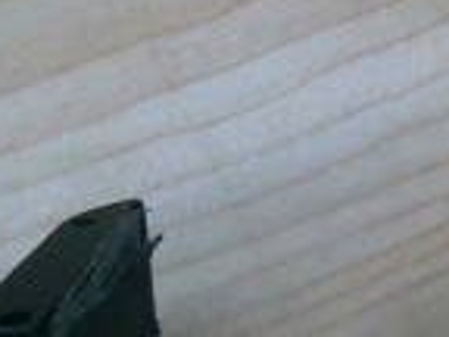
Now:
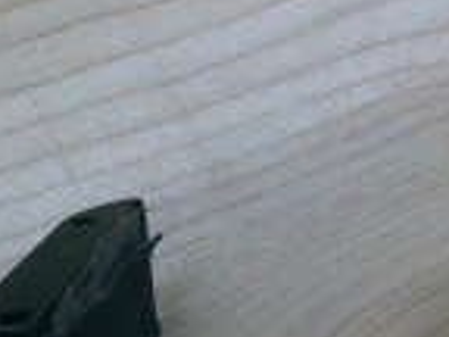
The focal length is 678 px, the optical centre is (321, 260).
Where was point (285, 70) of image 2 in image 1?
[352, 190]
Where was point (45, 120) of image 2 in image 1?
hidden
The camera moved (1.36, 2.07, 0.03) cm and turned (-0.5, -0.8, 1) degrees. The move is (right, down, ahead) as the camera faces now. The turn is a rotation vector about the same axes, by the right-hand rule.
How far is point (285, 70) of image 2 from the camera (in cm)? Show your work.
Match in image 1: (352, 190)
Lens distortion: small
Corrected for the turn = (352, 190) rotated by (0.5, 0.8, -1) degrees = (360, 183)
Disparity in y = 183 - 70 = 113 px
Pixels from centre = 183 - 260 = -77 px
Depth = (focal length · move down - pixels from centre · move ahead) / disparity = (678 · 2.07 - (-77) · 0.03) / 113 = (1403.46 - (-2.31)) / 113 = 1405.77 / 113 = 12.4 cm
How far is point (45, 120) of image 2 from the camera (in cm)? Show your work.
Match in image 1: hidden, so can't triangulate
Depth ≈ 11.3 cm
